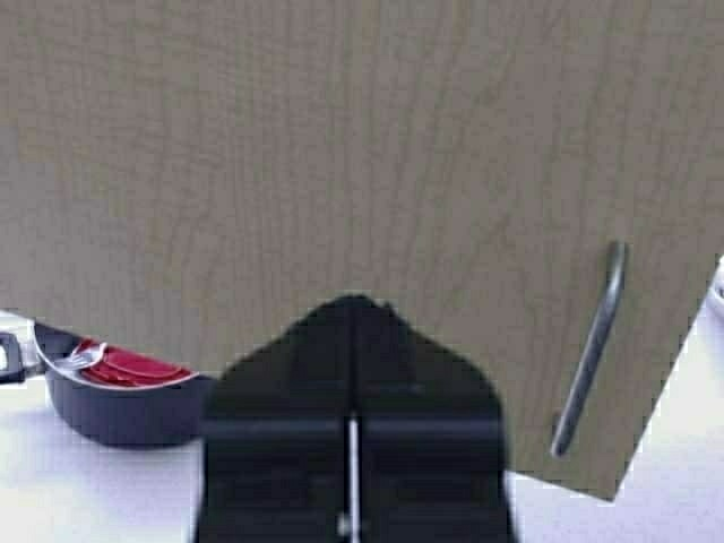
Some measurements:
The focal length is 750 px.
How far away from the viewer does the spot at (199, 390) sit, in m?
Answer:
0.785 m from the camera.
